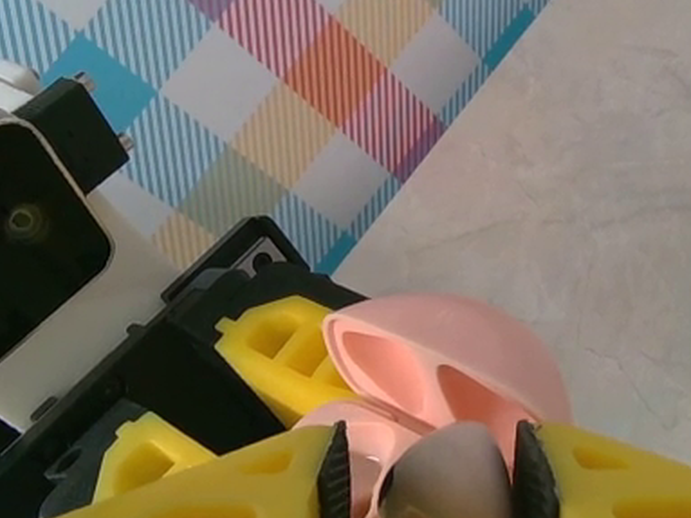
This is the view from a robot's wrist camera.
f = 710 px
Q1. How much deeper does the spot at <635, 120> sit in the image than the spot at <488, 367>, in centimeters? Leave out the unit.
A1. 44.8

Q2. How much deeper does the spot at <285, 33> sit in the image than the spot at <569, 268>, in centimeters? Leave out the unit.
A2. 20.0

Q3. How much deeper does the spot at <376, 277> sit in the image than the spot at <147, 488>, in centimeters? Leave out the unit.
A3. 63.7

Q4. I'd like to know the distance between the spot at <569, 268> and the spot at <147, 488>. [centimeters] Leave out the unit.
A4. 48.9

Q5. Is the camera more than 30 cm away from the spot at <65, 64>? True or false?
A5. True

